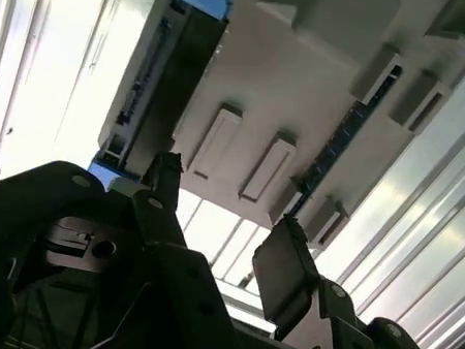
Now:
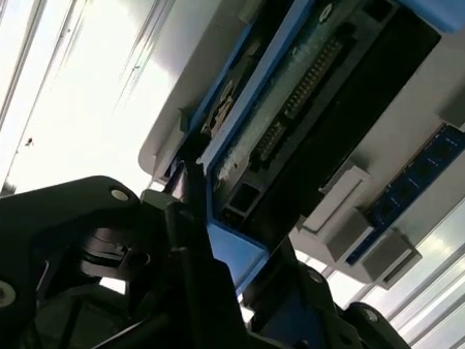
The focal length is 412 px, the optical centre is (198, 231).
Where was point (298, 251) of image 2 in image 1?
[246, 220]
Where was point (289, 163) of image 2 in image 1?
[139, 116]
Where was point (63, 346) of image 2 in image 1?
[77, 339]
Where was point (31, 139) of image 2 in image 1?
[11, 129]
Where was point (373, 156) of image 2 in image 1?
[298, 132]
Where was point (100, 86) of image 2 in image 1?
[62, 81]
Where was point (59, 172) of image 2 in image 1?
[35, 156]
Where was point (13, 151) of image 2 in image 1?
out of view
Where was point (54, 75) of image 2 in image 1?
[24, 74]
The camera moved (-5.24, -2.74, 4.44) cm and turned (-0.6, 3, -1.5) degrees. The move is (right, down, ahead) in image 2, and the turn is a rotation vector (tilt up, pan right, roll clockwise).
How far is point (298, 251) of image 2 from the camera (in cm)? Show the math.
In image 1: (246, 220)
Lens distortion: small
With the camera's turn undone = (246, 220) rotated by (0.6, -3, 1.5) degrees = (225, 217)
Parallax in x = 225 - 298 = -73 px
Pixels from centre = 225 - 198 = 27 px
Depth = (focal length × move right - pixels from centre × move ahead) / parallax = (412 × (-5.24) - 27 × 4.44) / (-73) = (-2158.88 - 119.88) / (-73) = -2278.76 / (-73) = 31.2 cm
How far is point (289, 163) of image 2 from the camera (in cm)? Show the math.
In image 1: (139, 116)
Lens distortion: small
With the camera's turn undone = (139, 116) rotated by (0.6, -3, 1.5) degrees = (120, 108)
Parallax in x = 120 - 289 = -169 px
Pixels from centre = 120 - 198 = -78 px
Depth = (focal length × move right - pixels from centre × move ahead) / parallax = (412 × (-5.24) - (-78) × 4.44) / (-169) = (-2158.88 - (-346.32)) / (-169) = -1812.56 / (-169) = 10.7 cm
